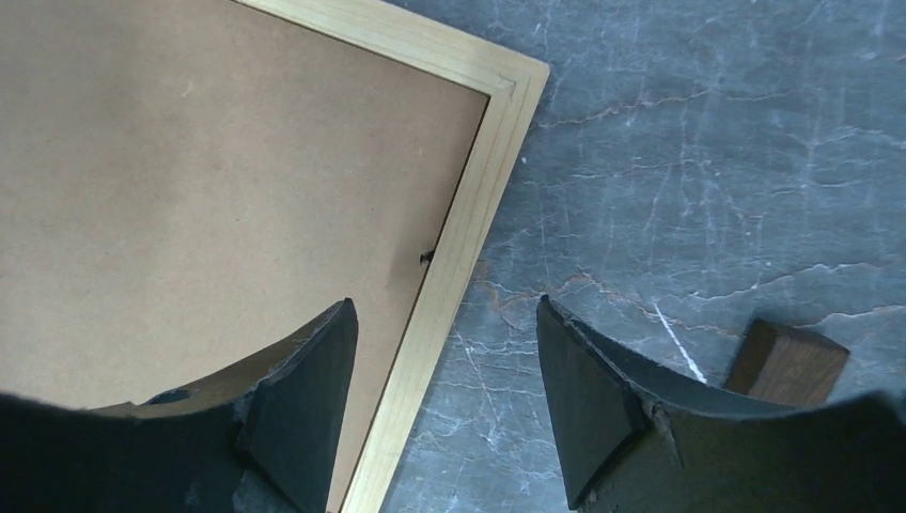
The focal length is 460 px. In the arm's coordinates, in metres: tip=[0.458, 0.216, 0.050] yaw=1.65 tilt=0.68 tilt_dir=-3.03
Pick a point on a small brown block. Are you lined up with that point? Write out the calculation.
Small brown block: pixel (791, 360)
Spot straight below the gripper: (448, 291)
Offset right in the picture ≈ 0.128 m
Offset up in the picture ≈ -0.026 m
Picture right, in the arm's axes = (cos(yaw), sin(yaw)) = (cos(1.65), sin(1.65)) = (-0.079, 0.997)
Picture up, in the arm's axes = (-sin(yaw), cos(yaw)) = (-0.997, -0.079)
Move = offset right × picture right + offset up × picture up = 0.128 × (-0.079, 0.997) + (-0.026) × (-0.997, -0.079) = (0.016, 0.130) m
Goal = tip + move = (0.458, 0.216) + (0.016, 0.130) = (0.474, 0.346) m
Distance to move = √(0.016² + 0.130²) = 0.131 m
Lined up (within 0.02 m)? 0.131 ≥ 0.02, so no
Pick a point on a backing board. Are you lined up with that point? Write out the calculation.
Backing board: pixel (234, 155)
Spot straight below the gripper: (448, 291)
Offset right in the picture ≈ -0.078 m
Offset up in the picture ≈ 0.049 m
Picture right, in the arm's axes = (cos(yaw), sin(yaw)) = (cos(1.65), sin(1.65)) = (-0.079, 0.997)
Picture up, in the arm's axes = (-sin(yaw), cos(yaw)) = (-0.997, -0.079)
Move = offset right × picture right + offset up × picture up = -0.078 × (-0.079, 0.997) + 0.049 × (-0.997, -0.079) = (-0.043, -0.082) m
Goal = tip + move = (0.458, 0.216) + (-0.043, -0.082) = (0.415, 0.134) m
Distance to move = √((-0.043)² + (-0.082)²) = 0.093 m
Lined up (within 0.02 m)? 0.093 ≥ 0.02, so no
